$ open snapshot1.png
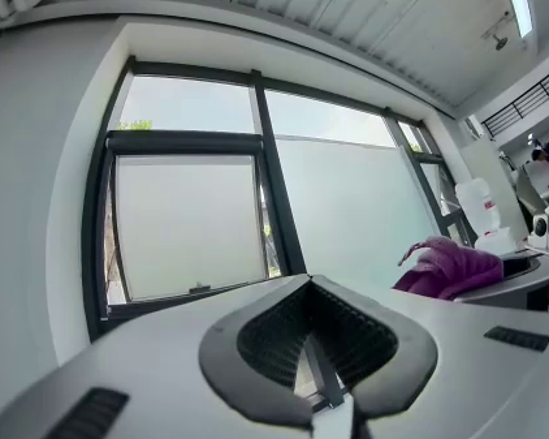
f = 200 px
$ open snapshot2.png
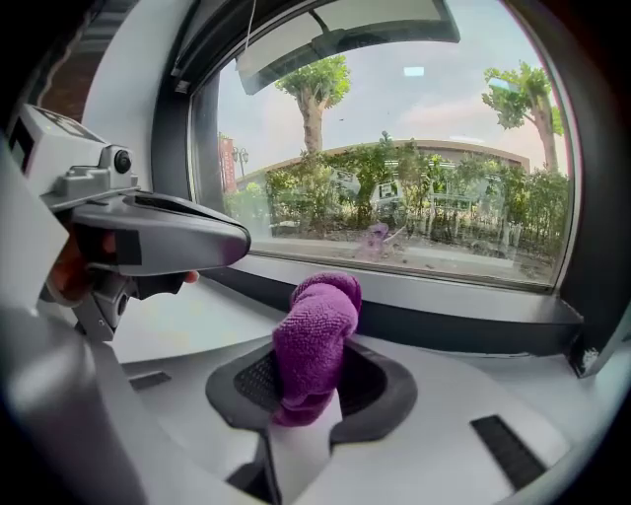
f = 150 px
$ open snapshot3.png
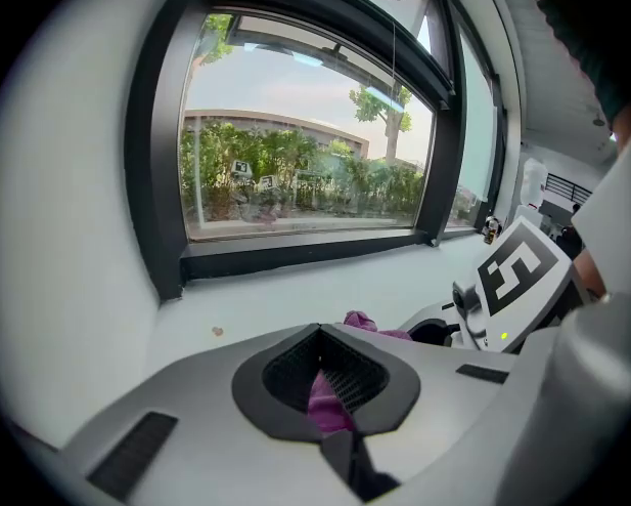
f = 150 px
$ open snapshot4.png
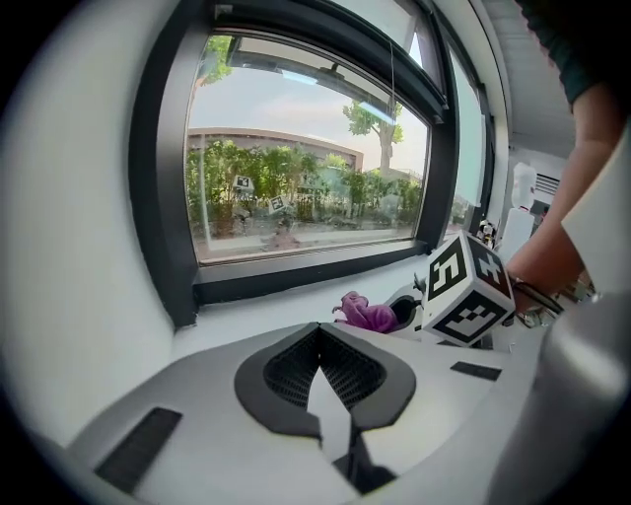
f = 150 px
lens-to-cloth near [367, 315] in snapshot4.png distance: 8 inches
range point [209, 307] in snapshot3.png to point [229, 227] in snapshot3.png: 8 inches
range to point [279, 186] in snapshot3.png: 14 inches
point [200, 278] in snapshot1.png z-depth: 40 inches
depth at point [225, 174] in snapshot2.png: 14 inches
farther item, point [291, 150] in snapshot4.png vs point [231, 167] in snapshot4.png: point [291, 150] in snapshot4.png
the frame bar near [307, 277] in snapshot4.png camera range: 14 inches
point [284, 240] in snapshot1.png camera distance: 39 inches
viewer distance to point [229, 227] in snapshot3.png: 14 inches
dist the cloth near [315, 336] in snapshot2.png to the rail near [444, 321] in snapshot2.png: 5 inches
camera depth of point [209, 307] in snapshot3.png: 9 inches
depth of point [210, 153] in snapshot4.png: 9 inches
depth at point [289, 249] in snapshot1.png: 38 inches
